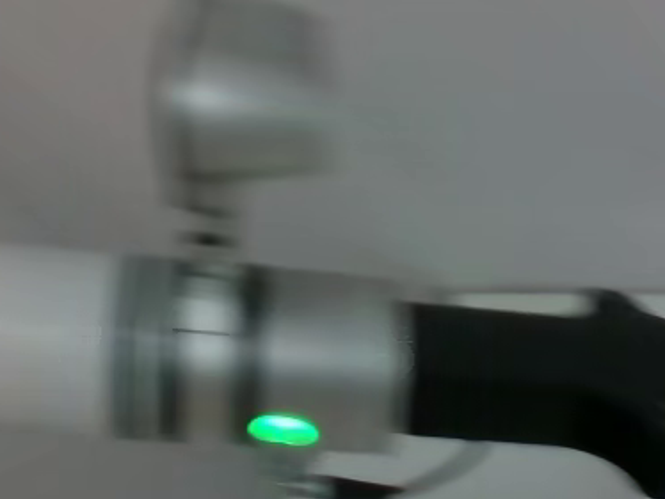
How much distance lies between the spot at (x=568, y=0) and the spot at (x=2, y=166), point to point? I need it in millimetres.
701 mm
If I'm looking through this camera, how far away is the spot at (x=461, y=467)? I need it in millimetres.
711 mm
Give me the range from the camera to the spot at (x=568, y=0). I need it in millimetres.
513 mm
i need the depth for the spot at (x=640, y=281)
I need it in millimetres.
670 mm
